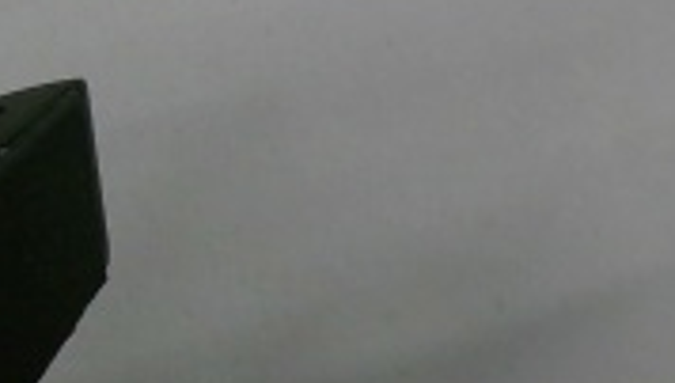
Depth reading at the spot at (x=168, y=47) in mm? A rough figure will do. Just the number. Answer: 155
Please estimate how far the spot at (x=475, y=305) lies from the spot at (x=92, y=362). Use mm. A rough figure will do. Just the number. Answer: 65
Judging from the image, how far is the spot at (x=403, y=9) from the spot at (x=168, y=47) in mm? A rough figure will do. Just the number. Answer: 45
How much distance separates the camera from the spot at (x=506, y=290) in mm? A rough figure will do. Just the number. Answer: 149
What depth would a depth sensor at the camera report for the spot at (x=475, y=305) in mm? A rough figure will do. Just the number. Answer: 148
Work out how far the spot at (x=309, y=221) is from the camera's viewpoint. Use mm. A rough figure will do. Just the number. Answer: 151
